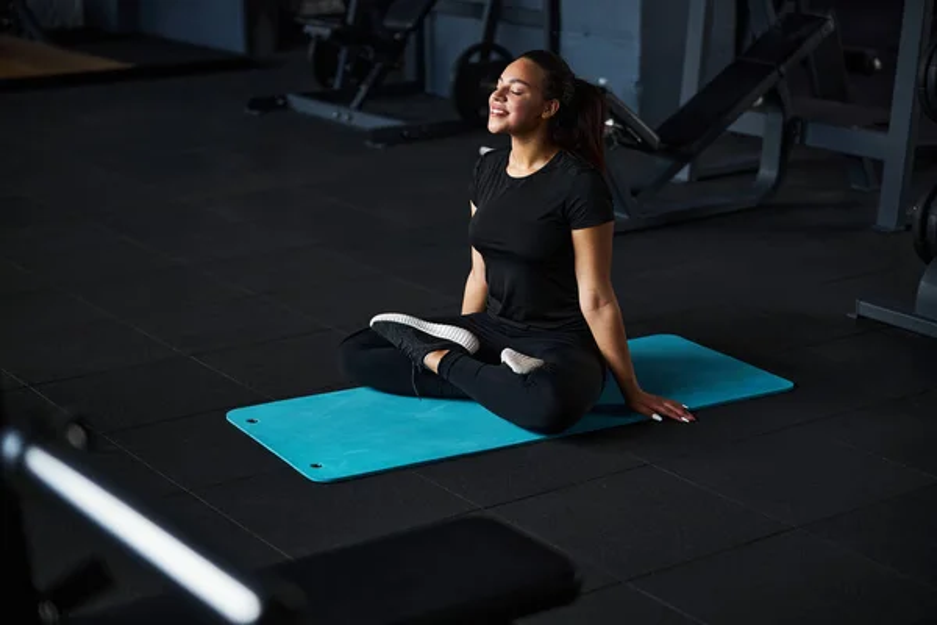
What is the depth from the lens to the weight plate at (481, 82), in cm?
603.5
